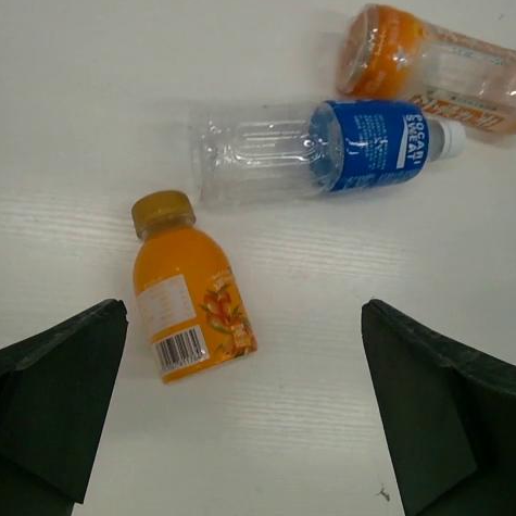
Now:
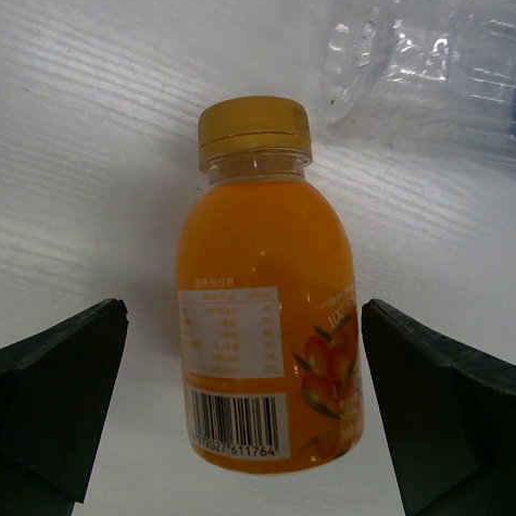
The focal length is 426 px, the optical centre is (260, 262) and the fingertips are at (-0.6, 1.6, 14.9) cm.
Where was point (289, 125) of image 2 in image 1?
[178, 201]
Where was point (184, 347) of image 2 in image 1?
[146, 324]
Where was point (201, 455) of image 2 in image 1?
[167, 378]
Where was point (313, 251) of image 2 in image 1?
[199, 255]
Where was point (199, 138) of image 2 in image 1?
[133, 221]
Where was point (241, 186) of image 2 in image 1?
[160, 235]
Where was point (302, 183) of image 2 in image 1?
[191, 228]
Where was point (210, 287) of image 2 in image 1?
[151, 285]
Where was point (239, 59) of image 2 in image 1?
[147, 178]
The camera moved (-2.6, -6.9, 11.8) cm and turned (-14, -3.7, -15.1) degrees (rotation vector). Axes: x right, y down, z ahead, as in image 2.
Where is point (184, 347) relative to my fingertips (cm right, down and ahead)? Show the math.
Same point in image 1: (146, 324)
Lens distortion: small
With the camera's turn undone = (146, 324) rotated by (14, 3.7, 15.1) degrees = (176, 192)
Parallax in y = 192 - 347 = -155 px
Pixels from centre = 192 - 262 = -70 px
Depth = (focal length · move down - pixels from centre · move ahead) / parallax = (426 · (-6.9) - (-70) · 11.8) / (-155) = (-2939.4 - (-826)) / (-155) = -2113.4 / (-155) = 13.6 cm
Right of the camera = (x - centre x) · depth / focal length = (184 - 260) · 13.6 / 426 = -2.4 cm
Down from the camera = (y - centre y) · depth / focal length = (347 - 262) · 13.6 / 426 = 2.7 cm
From the fingertips = (right, down, depth) - fingertips = (-2.4, 2.7, 13.6) - (-0.6, 1.6, 14.9) = (-1.8, 1.1, -1.3) cm
Between the fingers? yes
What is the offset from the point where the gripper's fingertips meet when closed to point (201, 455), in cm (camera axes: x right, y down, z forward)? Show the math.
Same point in image 1: (167, 378)
Lens distortion: small
With the camera's turn undone = (167, 378) rotated by (14, 3.7, 15.1) degrees = (185, 248)
Parallax in y = 248 - 455 = -207 px
Pixels from centre = 248 - 262 = -14 px
Depth = (focal length · move down - pixels from centre · move ahead) / parallax = (426 · (-6.9) - (-14) · 11.8) / (-207) = (-2939.4 - (-165.2)) / (-207) = -2774.2 / (-207) = 13.4 cm
Right of the camera = (x - centre x) · depth / focal length = (201 - 260) · 13.4 / 426 = -1.9 cm
Down from the camera = (y - centre y) · depth / focal length = (455 - 262) · 13.4 / 426 = 6.1 cm
From the fingertips = (right, down, depth) - fingertips = (-1.9, 6.1, 13.4) - (-0.6, 1.6, 14.9) = (-1.3, 4.5, -1.5) cm
Between the fingers? maybe
